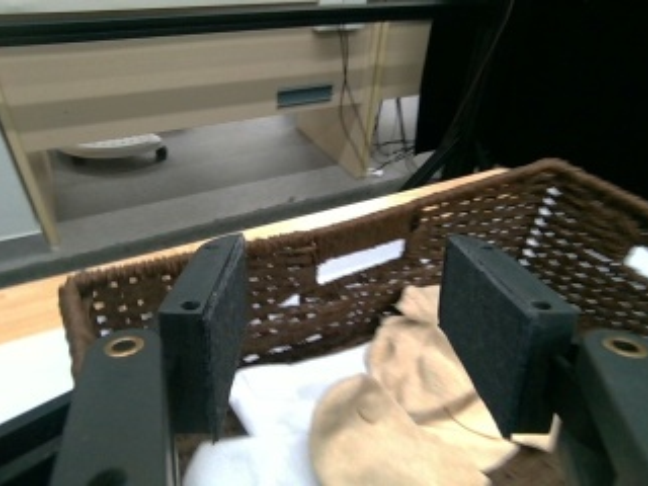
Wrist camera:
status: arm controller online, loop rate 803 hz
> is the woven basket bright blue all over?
no, the basket is dark brown.
> Give the depth of the point at (403,403) relative to the camera.
Approximately 29.5 centimeters
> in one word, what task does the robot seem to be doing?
picking
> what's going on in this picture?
a gripper's two dark jaws are over a brown woven basket holding white and tan fabric items, with desks and a grey floor in the background.
> Give me the range from the camera to the white cloth at (294,395).
Approximately 29.8 centimeters
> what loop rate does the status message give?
803 hz
